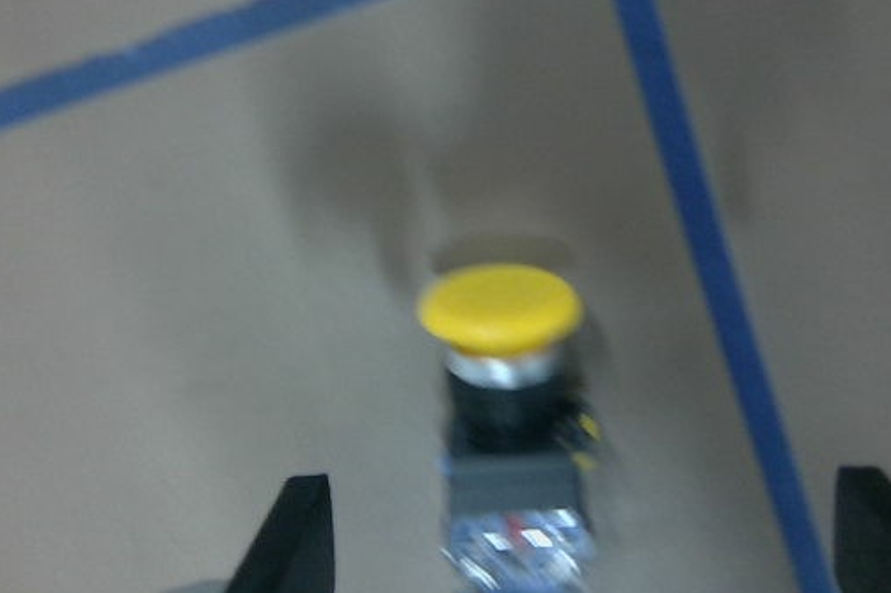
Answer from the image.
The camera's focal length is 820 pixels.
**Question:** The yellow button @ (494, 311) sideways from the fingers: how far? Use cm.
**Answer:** Left: 1.7 cm

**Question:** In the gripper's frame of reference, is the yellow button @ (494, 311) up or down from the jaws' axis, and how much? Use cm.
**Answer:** Up: 2.5 cm

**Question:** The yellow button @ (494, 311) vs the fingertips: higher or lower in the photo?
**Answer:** Higher

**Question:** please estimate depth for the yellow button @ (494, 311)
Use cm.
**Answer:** 19.7 cm

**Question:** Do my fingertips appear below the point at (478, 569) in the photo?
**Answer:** No

